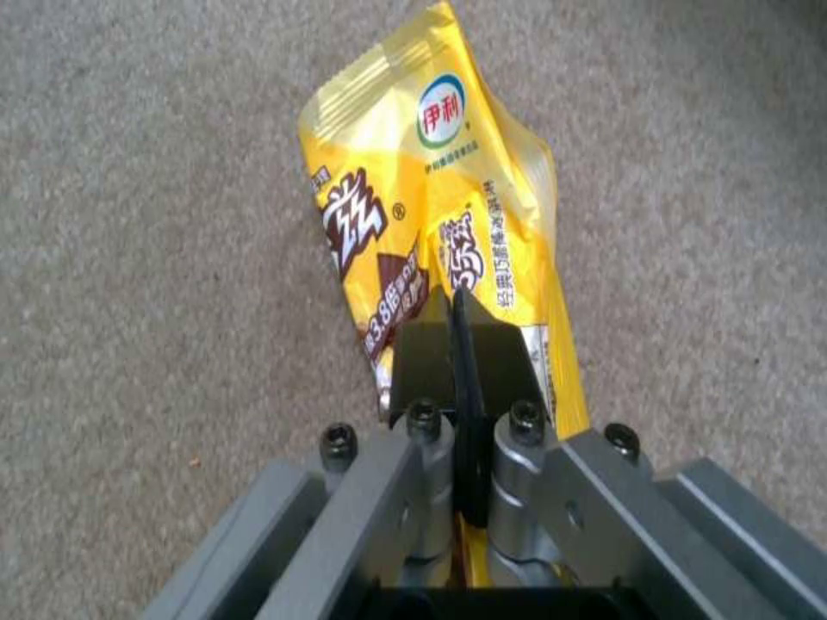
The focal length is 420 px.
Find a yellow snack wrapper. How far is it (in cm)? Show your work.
Pixel: (434, 188)
Opposite edges: (337, 271), (555, 204)
Apparent size = sqrt((555 - 337)^2 + (271 - 204)^2) = 228 px
Real size: about 8.1 cm
Depth = focal length * real size / apparent size = 420 * 8.1 / 228 = 14.9 cm
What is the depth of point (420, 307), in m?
0.149
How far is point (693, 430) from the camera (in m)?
0.152
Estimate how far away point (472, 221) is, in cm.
15.0
